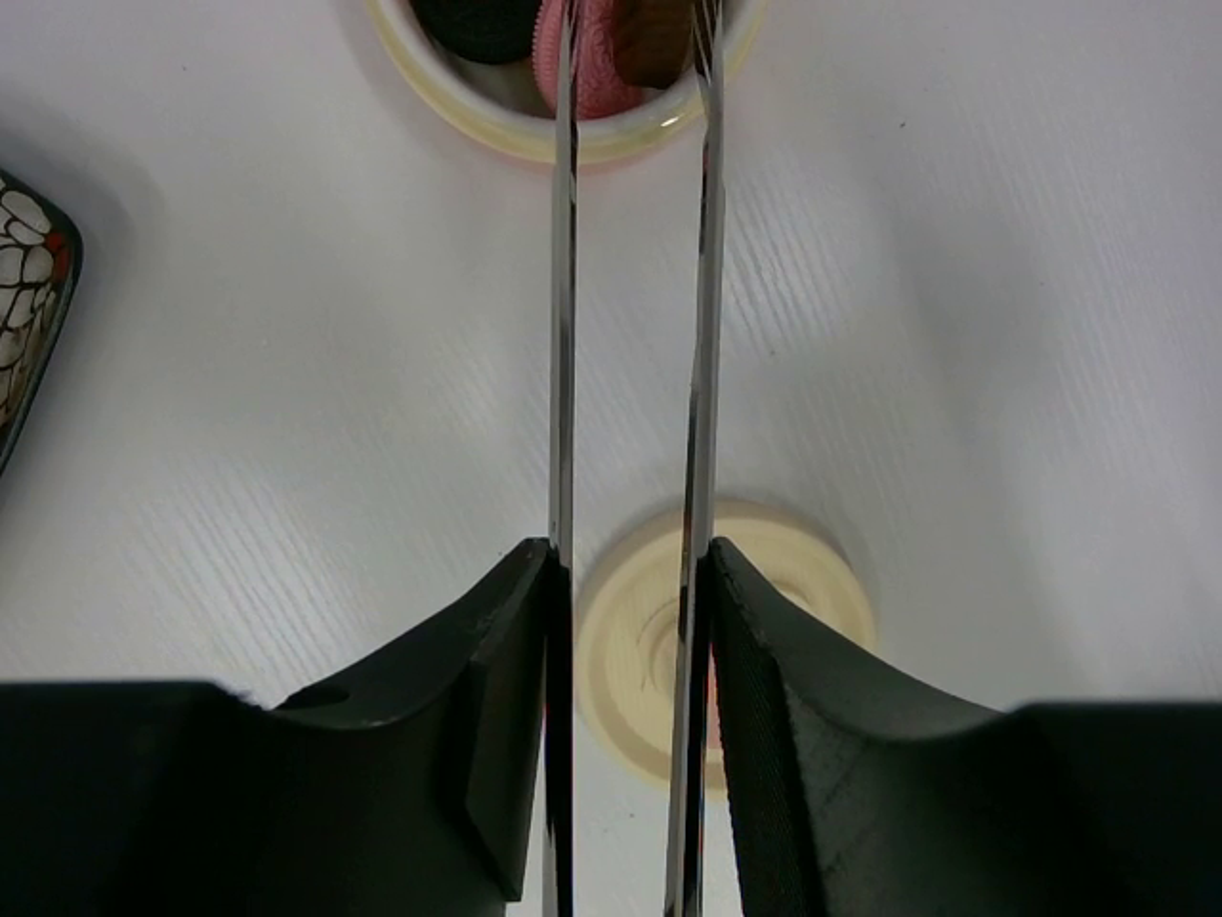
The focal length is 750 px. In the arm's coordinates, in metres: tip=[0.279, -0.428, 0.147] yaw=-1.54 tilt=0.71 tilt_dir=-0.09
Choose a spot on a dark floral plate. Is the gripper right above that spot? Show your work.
Dark floral plate: pixel (41, 239)
Where the gripper would land: (593, 455)
Offset right in the image ≈ -0.168 m
Offset up in the image ≈ 0.074 m
Image right, in the arm's axes = (cos(yaw), sin(yaw)) = (cos(-1.54), sin(-1.54)) = (0.031, -1.000)
Image up, in the arm's axes = (-sin(yaw), cos(yaw)) = (1.000, 0.031)
Move = offset right · image right + offset up · image up = -0.168 · (0.031, -1.000) + 0.074 · (1.000, 0.031) = (0.069, 0.170) m
New position = tip + move = (0.279, -0.428) + (0.069, 0.170) = (0.348, -0.258) m
Length of the move = √(0.069² + 0.170²) = 0.183 m
Lined up (within 0.02 m)? 0.183 ≥ 0.02, so no
